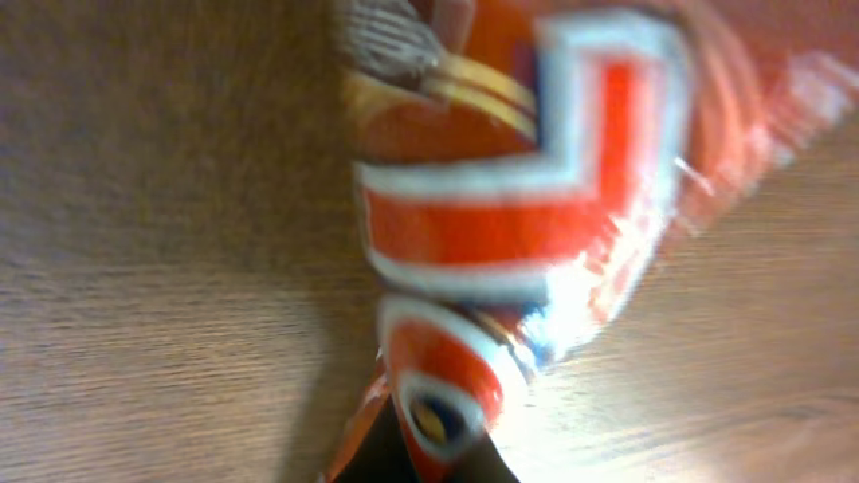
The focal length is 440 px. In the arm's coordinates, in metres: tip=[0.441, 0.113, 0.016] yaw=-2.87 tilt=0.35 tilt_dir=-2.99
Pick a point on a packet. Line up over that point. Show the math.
Packet: pixel (573, 125)
Spot straight below the gripper: (395, 335)
Offset right in the picture ≈ 0.039 m
Offset up in the picture ≈ 0.054 m
Picture right, in the arm's axes = (cos(yaw), sin(yaw)) = (cos(-2.87), sin(-2.87)) = (-0.963, -0.268)
Picture up, in the arm's axes = (-sin(yaw), cos(yaw)) = (0.268, -0.963)
Move = offset right × picture right + offset up × picture up = 0.039 × (-0.963, -0.268) + 0.054 × (0.268, -0.963) = (-0.023, -0.062) m
Goal = tip + move = (0.441, 0.113) + (-0.023, -0.062) = (0.418, 0.051) m
Length of the move = √((-0.023)² + (-0.062)²) = 0.066 m
Lined up before moving (within 0.02 m)? 0.066 ≥ 0.02, so no
